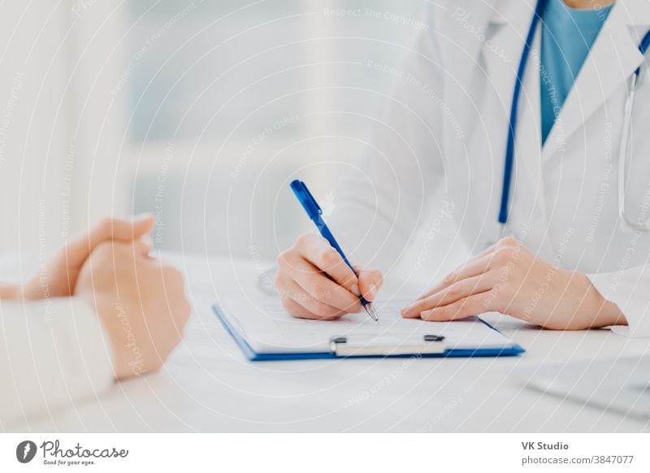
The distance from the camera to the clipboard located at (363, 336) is 882 mm.
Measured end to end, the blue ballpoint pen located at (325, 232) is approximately 150 mm.
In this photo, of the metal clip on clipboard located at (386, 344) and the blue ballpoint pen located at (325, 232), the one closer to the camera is the metal clip on clipboard.
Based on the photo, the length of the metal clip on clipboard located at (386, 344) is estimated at 92 mm.
